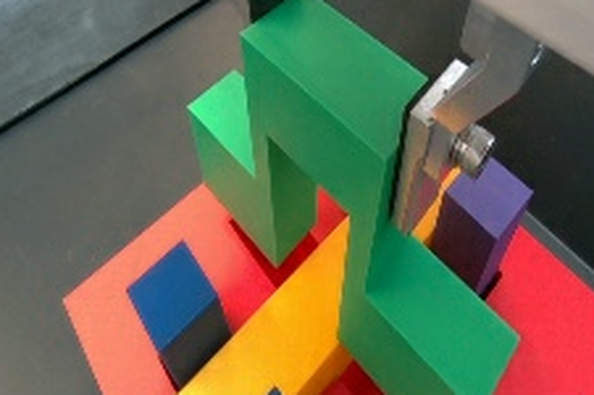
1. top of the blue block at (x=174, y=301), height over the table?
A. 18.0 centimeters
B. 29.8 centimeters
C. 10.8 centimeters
C
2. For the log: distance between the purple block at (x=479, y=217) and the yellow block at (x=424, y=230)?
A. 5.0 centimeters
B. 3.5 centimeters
B
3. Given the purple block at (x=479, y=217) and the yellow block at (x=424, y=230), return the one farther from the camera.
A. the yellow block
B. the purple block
A
